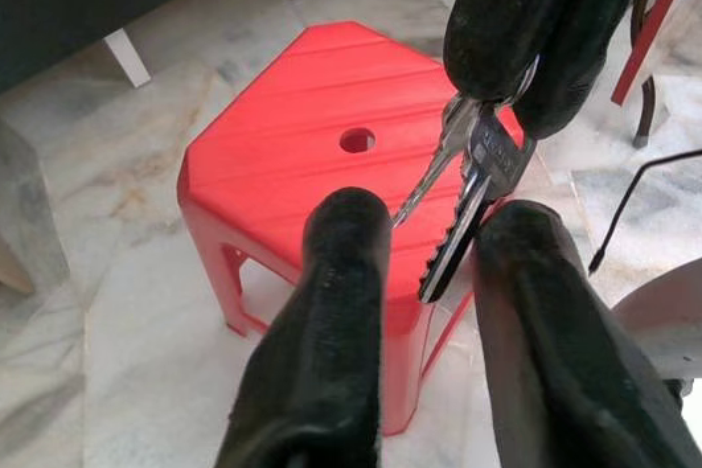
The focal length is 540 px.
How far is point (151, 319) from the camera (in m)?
0.885
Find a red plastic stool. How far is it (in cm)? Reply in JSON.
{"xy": [341, 114], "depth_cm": 51.5}
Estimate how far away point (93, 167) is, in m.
1.017
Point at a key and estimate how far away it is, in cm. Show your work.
Position in the image: (497, 161)
Edges: (438, 298), (506, 133)
Size in pixels = √((506 − 438)² + (298 − 133)²) = 178 px
Real size ≈ 3.8 cm
Distance from the camera = focal length × real size ÷ size in pixels = 540 × 3.8 ÷ 178 = 11.5 cm
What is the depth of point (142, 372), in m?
0.847
